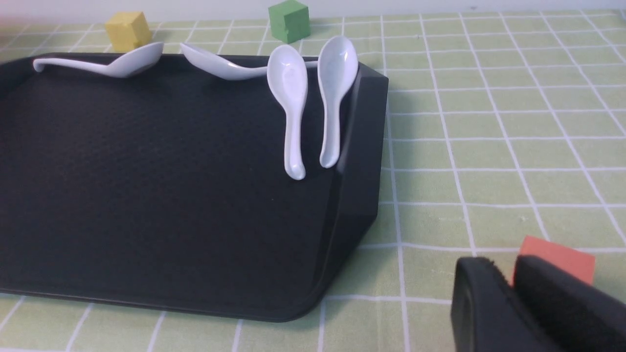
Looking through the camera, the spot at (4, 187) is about 0.35 m away.
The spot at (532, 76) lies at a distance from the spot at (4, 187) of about 0.48 m.
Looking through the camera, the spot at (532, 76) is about 0.43 m away.
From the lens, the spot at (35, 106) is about 0.44 m away.
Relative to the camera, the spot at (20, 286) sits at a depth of 0.27 m.
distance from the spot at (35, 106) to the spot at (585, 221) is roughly 0.49 m
